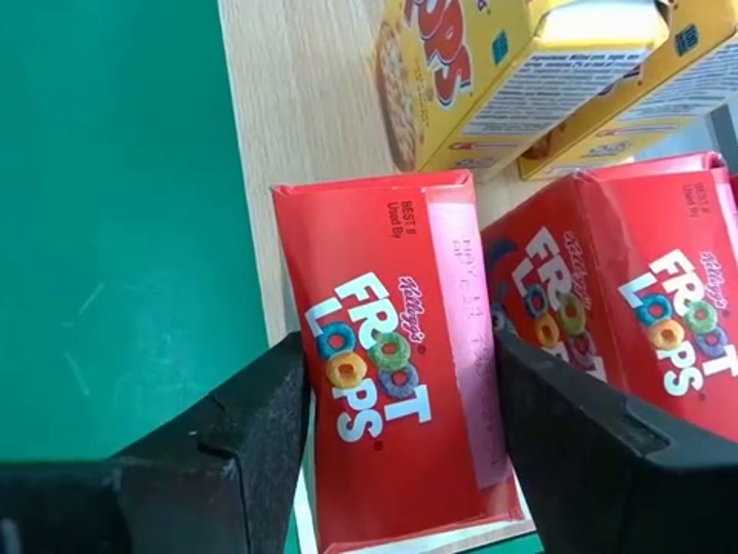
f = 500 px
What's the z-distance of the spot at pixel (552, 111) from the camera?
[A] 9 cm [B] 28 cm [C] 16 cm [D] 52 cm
C
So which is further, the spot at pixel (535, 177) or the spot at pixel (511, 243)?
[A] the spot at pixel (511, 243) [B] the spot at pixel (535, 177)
B
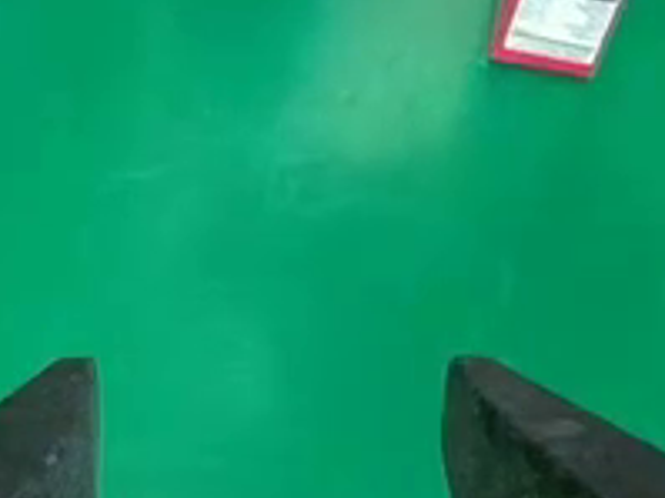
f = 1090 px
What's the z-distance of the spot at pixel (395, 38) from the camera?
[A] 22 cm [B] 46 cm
B
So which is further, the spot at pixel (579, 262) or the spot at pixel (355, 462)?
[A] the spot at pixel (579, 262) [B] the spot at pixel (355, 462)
A
